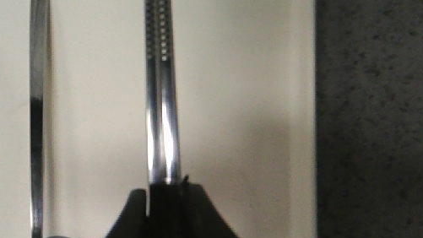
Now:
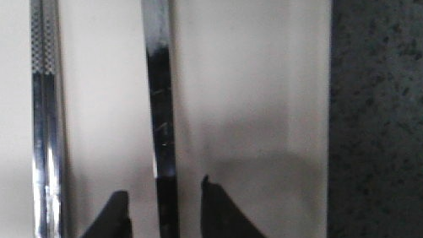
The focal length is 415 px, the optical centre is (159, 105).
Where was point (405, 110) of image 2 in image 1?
[371, 109]
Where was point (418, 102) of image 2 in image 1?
[379, 104]
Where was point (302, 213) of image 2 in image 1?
[301, 179]
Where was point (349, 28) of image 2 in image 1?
[330, 54]
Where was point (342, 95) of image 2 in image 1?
[327, 99]
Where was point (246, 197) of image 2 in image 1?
[262, 167]
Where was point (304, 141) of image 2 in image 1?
[301, 128]
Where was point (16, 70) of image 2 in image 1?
[108, 79]
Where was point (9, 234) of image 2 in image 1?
[96, 190]
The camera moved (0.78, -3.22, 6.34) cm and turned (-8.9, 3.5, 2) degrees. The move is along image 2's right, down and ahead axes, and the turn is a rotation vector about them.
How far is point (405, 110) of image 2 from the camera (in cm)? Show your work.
Match in image 1: (371, 109)
Lens distortion: small
Without the rotation = (371, 109) rotated by (8.9, -3.5, -2) degrees = (341, 38)
Disparity in y = 38 - 110 = -72 px
Pixels from centre = 38 - 105 = -67 px
Depth = (focal length × move down - pixels from centre × move ahead) / disparity = (415 × (-3.22) - (-67) × 6.34) / (-72) = (-1336.3 - (-424.78)) / (-72) = -911.52 / (-72) = 12.7 cm
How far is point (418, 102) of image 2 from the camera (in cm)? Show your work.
Match in image 1: (379, 104)
Lens distortion: small
Without the rotation = (379, 104) rotated by (8.9, -3.5, -2) degrees = (349, 33)
Disparity in x = 349 - 418 = -69 px
Pixels from centre = 349 - 159 = 190 px
Depth = (focal length × move right - pixels from centre × move ahead) / disparity = (415 × 0.78 - 190 × 6.34) / (-69) = (323.7 - 1204.6) / (-69) = -880.9 / (-69) = 12.8 cm
